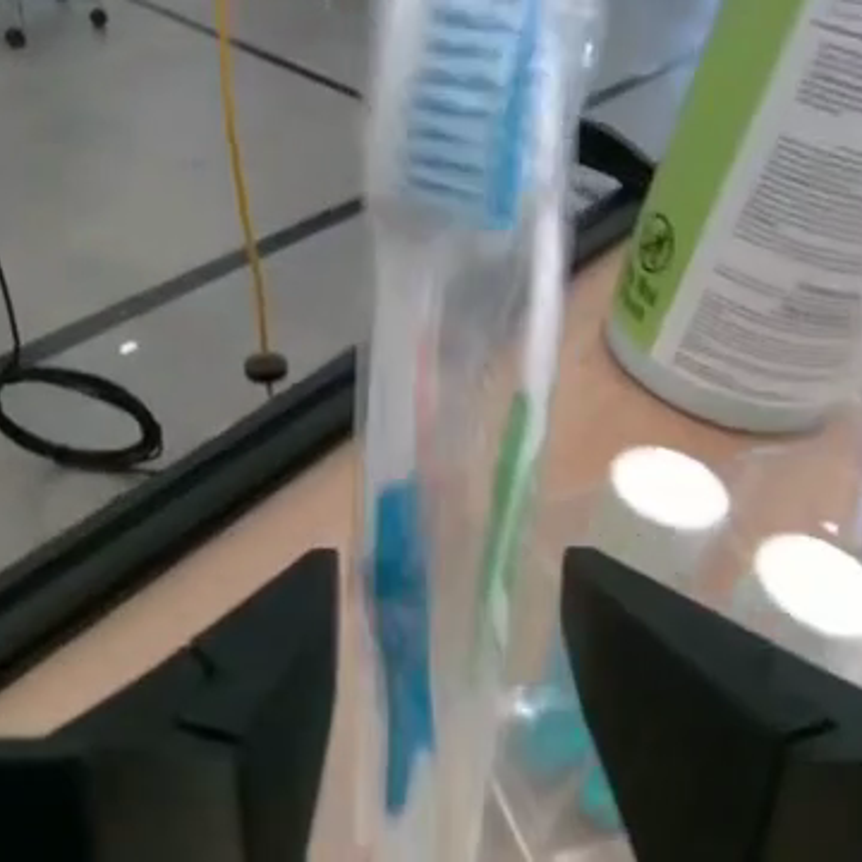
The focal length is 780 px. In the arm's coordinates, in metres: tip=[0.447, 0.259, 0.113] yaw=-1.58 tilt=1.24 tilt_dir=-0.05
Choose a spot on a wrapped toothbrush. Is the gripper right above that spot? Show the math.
Wrapped toothbrush: at (456, 360)
Where the gripper would land: (420, 681)
Offset right in the image ≈ 0.001 m
Offset up in the image ≈ 0.029 m
Image right, in the arm's axes = (cos(yaw), sin(yaw)) = (cos(-1.58), sin(-1.58)) = (-0.009, -1.000)
Image up, in the arm's axes = (-sin(yaw), cos(yaw)) = (1.000, -0.009)
Move = offset right × image right + offset up × image up = 0.001 × (-0.009, -1.000) + 0.029 × (1.000, -0.009) = (0.029, -0.001) m
Target = tip + move = (0.447, 0.259) + (0.029, -0.001) = (0.476, 0.258) m
Length of the move = √(0.029² + (-0.001)²) = 0.029 m
Lined up (within 0.02 m)? 0.029 ≥ 0.02, so no
